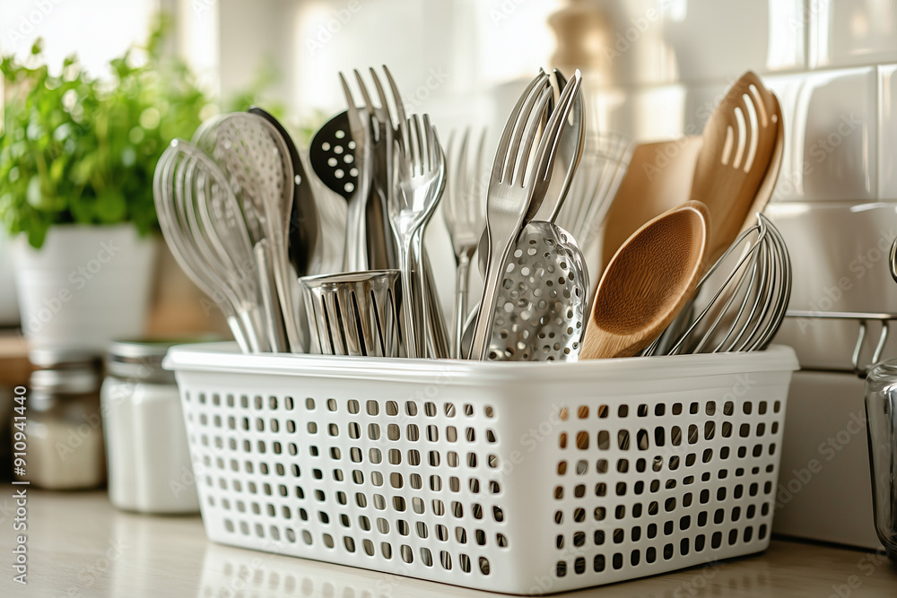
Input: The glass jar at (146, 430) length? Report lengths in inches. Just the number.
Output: 4.4
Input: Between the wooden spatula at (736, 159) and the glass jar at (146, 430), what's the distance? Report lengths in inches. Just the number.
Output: 16.0
